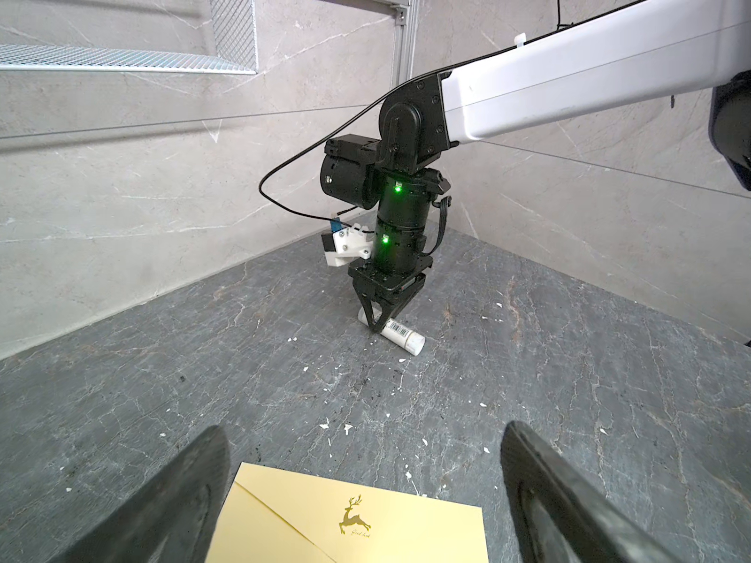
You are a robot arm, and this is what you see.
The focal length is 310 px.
fingertip plane to the white glue stick seen at (411, 341):
26.7 cm.
the envelope seen at (289, 517) left/right of gripper:
Left.
the envelope seen at (289, 517) along-axis distance ahead of gripper:
8.6 cm.
side shift to align with the white glue stick seen at (411, 341):
Right: 6.4 cm.
Aim at the envelope seen at (289, 517) image vertical direction:
Down.
